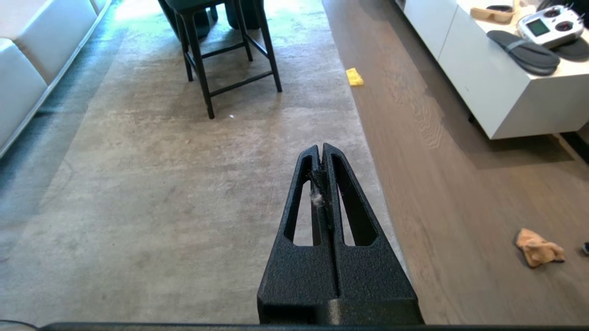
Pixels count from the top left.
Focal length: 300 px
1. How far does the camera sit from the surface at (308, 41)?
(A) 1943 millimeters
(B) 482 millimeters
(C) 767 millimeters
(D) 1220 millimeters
A
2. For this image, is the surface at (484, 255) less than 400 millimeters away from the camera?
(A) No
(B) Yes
A
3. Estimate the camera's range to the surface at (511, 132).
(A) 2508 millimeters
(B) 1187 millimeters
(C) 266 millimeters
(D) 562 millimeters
B
